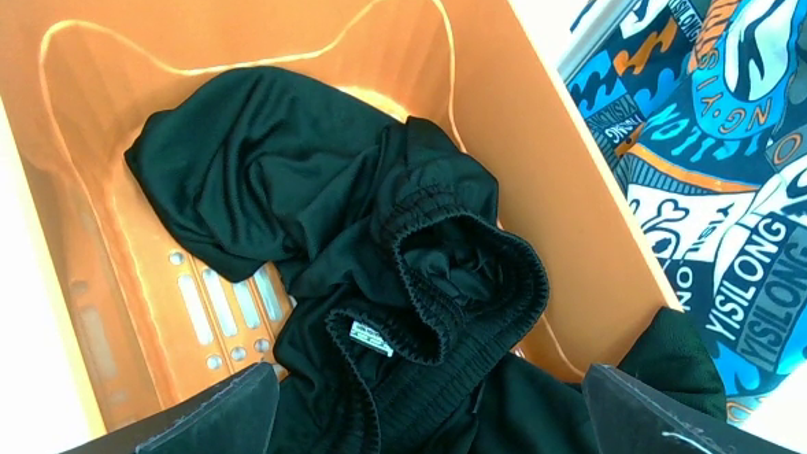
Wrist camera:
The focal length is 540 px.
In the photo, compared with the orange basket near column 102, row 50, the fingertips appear lower.
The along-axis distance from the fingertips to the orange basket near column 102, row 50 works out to 223 millimetres.
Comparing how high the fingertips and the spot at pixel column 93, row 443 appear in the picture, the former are higher.
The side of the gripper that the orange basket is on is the left.
